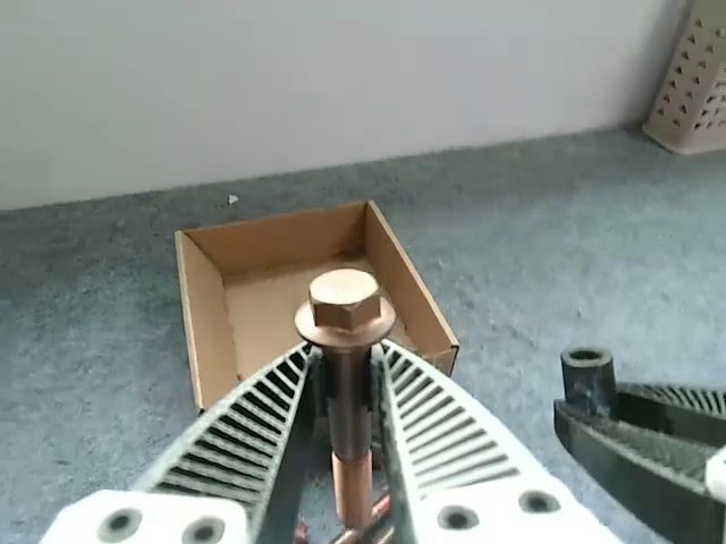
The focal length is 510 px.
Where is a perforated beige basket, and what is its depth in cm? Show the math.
Location: (695, 86)
Endpoints: (684, 28), (684, 153)
Apparent size = 153 - 28 = 125 px
Physical size: about 13.3 cm
Distance = focal length * physical size / apparent size = 510 * 13.3 / 125 = 54.3 cm
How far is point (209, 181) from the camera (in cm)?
49.6
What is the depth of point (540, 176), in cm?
54.0
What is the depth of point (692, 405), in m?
0.187
